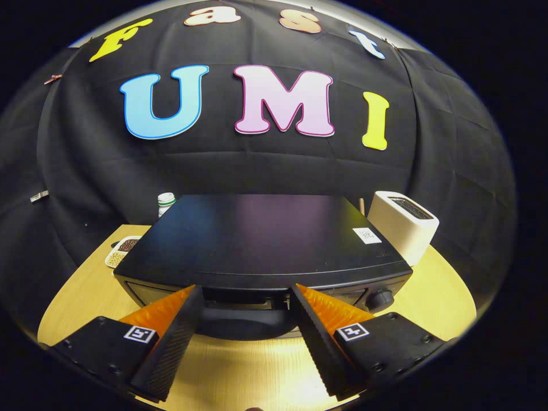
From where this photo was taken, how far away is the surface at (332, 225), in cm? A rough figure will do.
The range from the camera to the surface at (332, 225) is 23 cm.
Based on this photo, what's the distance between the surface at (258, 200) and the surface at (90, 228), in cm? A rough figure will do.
The actual distance between the surface at (258, 200) and the surface at (90, 228) is close to 74 cm.
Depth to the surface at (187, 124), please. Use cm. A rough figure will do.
The depth of the surface at (187, 124) is 51 cm.
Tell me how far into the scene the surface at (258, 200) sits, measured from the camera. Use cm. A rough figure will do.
Measured from the camera, the surface at (258, 200) is 29 cm away.
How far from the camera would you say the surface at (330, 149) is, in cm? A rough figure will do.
From the viewpoint of this photo, the surface at (330, 149) is 65 cm away.
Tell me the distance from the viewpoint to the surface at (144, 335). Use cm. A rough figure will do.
From where the picture was taken, the surface at (144, 335) is about 5 cm away.
